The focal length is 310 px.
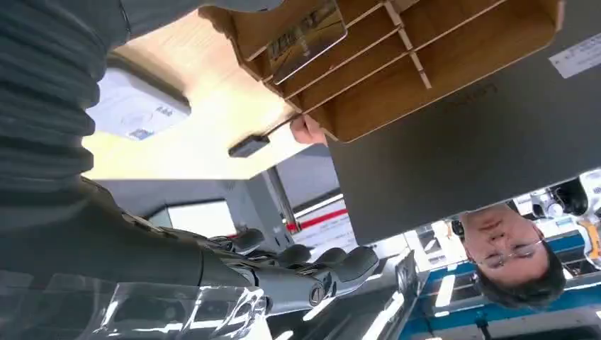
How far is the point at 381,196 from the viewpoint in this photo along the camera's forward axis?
1.216 feet

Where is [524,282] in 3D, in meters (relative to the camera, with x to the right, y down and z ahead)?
(0.486, 0.240, 0.660)

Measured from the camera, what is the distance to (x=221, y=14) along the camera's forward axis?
0.221m

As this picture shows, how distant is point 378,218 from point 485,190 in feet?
0.387

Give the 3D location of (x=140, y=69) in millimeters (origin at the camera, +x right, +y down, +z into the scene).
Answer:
(-157, -101, 299)

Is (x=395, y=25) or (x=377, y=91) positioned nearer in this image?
(x=395, y=25)

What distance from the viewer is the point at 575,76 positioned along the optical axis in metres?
0.298

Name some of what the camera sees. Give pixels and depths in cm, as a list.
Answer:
- box (453, 78): 26.4 cm
- sensor (135, 106): 31.6 cm

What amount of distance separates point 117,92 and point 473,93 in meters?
0.371

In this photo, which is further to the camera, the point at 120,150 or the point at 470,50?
the point at 120,150

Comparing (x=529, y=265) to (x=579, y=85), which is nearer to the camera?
(x=579, y=85)

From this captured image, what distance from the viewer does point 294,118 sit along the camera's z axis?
0.569 m

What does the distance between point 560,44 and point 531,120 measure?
0.276ft

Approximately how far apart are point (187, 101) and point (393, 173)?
0.262 metres

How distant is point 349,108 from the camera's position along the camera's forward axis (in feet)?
1.009

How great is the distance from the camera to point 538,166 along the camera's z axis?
0.299m

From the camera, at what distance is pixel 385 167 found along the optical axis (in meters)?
0.375

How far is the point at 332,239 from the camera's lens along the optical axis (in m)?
6.801
